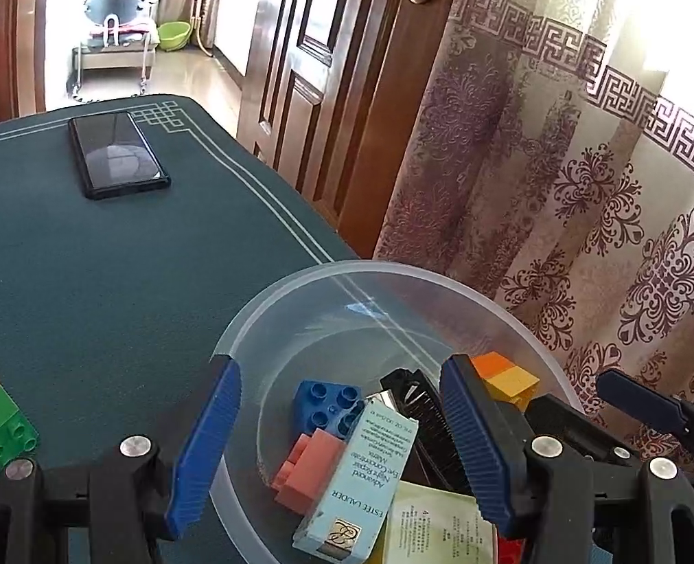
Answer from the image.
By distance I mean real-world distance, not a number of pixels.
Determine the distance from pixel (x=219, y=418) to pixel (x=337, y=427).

11.3 cm

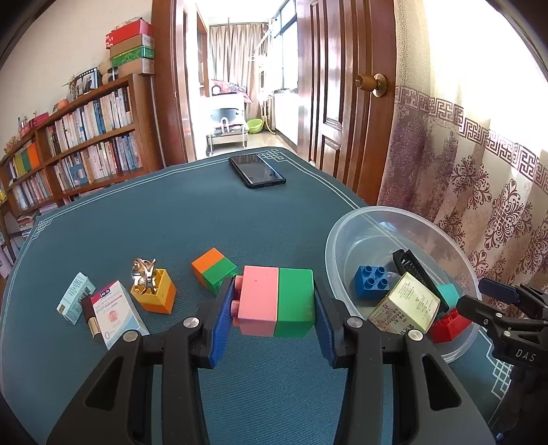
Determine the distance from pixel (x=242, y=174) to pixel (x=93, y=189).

108.0 cm

